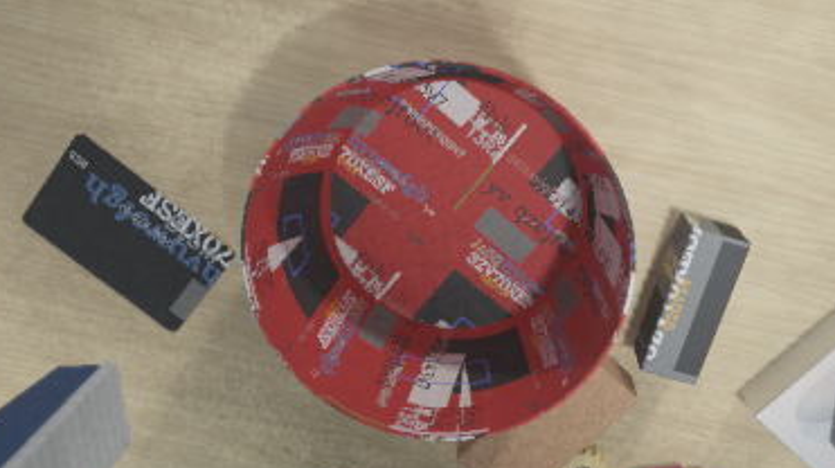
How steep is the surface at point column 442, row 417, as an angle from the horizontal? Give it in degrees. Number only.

86

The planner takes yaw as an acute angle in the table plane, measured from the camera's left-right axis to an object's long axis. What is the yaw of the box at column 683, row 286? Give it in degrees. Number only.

76

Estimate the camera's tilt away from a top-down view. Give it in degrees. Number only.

17

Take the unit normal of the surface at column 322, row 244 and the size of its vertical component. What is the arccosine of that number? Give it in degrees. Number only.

76

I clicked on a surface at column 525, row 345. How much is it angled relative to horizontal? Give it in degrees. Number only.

78

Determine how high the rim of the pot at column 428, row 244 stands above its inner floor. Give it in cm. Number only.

7.9

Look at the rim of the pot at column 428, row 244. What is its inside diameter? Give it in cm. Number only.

13.4

